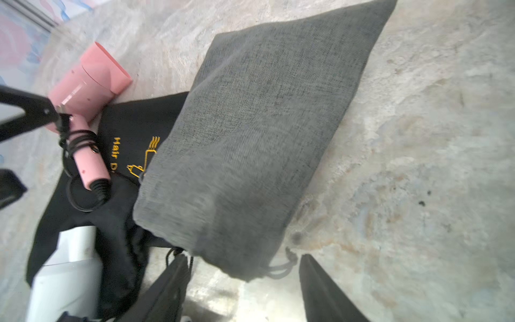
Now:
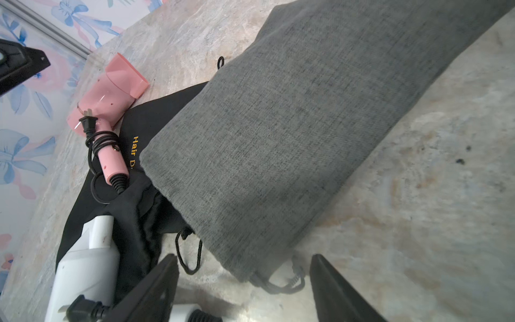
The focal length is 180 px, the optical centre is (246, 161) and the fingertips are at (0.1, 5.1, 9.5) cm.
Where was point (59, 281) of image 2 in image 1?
[38, 297]
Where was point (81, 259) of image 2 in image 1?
[62, 274]
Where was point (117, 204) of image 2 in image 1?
[100, 215]
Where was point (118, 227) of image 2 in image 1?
[101, 237]
